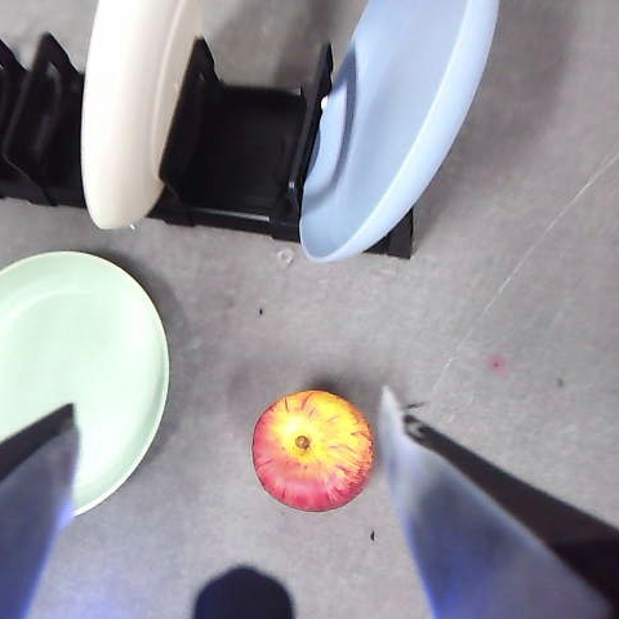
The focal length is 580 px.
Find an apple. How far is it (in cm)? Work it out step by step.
Pixel: (315, 450)
Endpoints: (252, 450), (374, 450)
Span in pixels = 374 - 252 = 122 px
True span ~ 7.0 cm
Distance = focal length * true span / span in pixels = 580 * 7.0 / 122 = 33.3 cm
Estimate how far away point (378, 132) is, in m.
0.377
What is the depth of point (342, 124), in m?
0.415
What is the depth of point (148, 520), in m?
0.407
